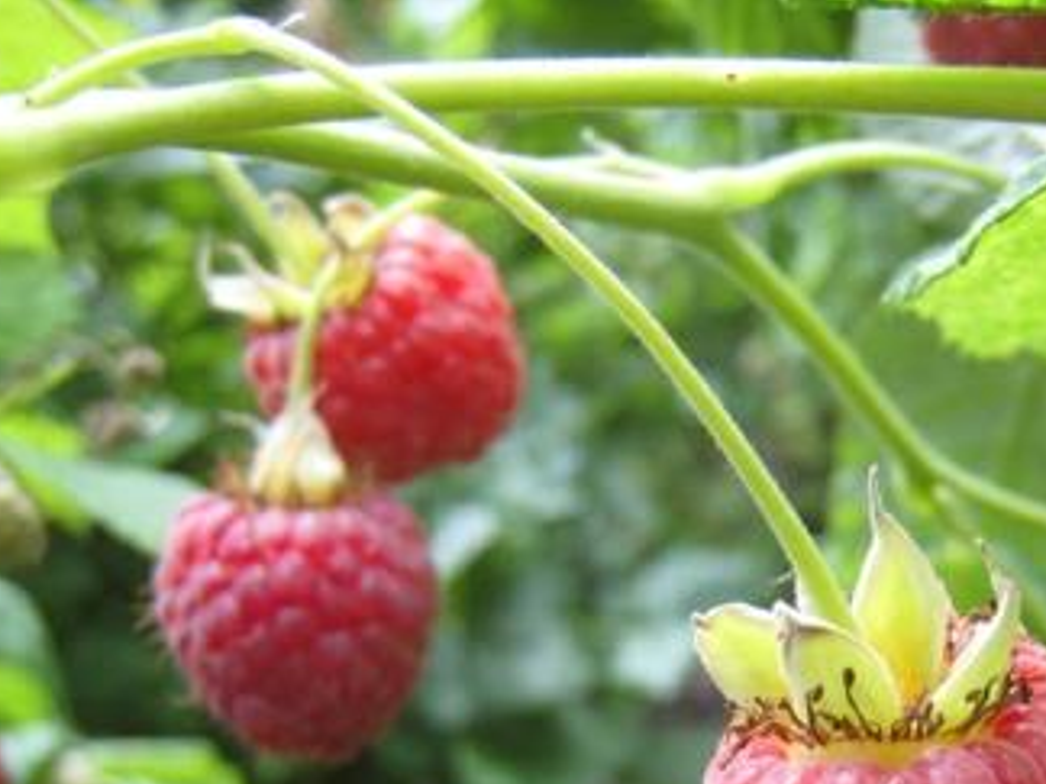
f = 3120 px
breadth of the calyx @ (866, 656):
1.6 centimetres
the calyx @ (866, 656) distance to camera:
16.0 centimetres
